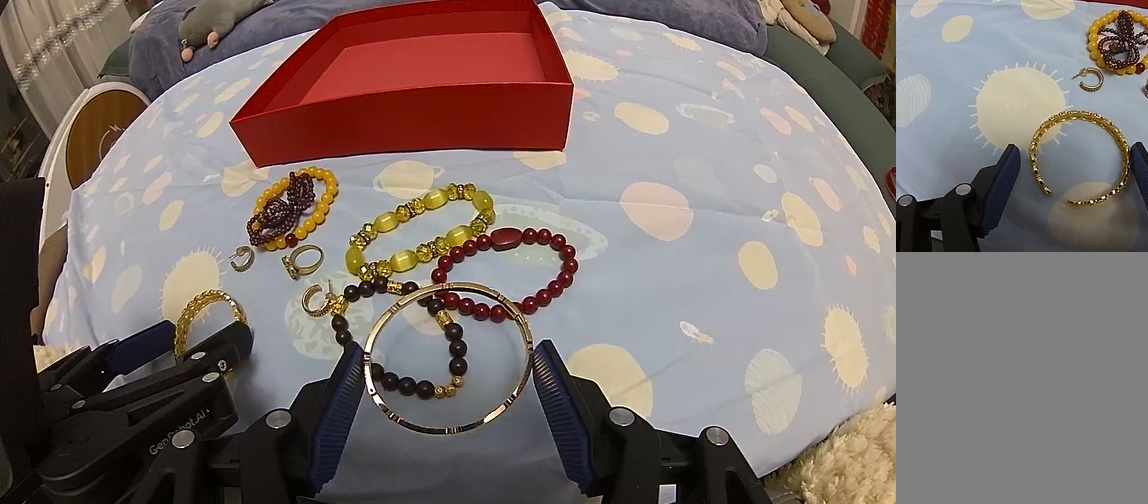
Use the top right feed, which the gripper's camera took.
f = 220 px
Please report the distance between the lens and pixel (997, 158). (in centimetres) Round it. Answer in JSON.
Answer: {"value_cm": 13}
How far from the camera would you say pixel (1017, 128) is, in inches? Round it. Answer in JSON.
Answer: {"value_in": 5}
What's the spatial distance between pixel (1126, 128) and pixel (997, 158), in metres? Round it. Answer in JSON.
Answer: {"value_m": 0.08}
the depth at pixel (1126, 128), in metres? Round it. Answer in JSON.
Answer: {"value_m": 0.12}
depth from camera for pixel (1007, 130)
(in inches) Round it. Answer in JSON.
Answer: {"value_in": 5}
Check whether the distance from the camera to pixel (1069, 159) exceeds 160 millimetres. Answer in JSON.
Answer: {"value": false}
